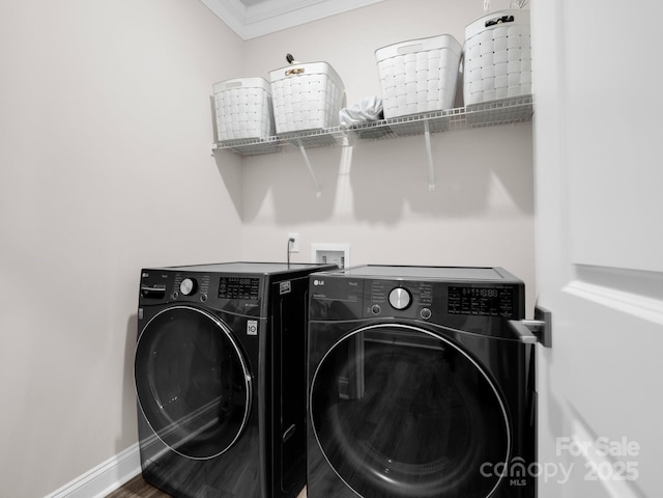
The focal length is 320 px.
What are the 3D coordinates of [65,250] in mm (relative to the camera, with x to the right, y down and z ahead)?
(-1043, 6, 1268)

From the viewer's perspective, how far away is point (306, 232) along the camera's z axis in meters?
2.04

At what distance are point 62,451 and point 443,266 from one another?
182 centimetres

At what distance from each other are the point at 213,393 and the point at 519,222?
5.19ft

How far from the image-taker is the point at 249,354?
3.90 ft

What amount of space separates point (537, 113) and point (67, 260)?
1.63 meters

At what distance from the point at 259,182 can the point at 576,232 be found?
1.96 meters

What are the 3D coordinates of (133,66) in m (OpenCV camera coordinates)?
(-0.94, -0.86, 1.52)

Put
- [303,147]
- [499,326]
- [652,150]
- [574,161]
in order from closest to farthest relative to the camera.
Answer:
1. [652,150]
2. [574,161]
3. [499,326]
4. [303,147]

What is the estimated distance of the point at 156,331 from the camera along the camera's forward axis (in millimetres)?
1363

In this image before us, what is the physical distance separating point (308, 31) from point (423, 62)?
3.29 ft

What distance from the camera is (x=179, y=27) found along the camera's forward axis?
1760mm

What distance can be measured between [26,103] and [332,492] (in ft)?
5.73

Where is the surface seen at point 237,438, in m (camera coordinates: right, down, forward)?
(-0.35, 0.70, 1.20)

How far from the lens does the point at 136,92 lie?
5.05 ft

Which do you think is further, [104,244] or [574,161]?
[104,244]

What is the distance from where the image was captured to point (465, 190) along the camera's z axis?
169 centimetres

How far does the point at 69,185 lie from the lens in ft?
4.21

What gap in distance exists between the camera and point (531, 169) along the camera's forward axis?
1.58m

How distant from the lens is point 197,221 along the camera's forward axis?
6.13 feet

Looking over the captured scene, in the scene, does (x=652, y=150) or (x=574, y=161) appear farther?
(x=574, y=161)

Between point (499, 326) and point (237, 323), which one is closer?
point (499, 326)

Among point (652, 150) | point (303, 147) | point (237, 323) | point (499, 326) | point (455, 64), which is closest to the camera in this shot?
point (652, 150)
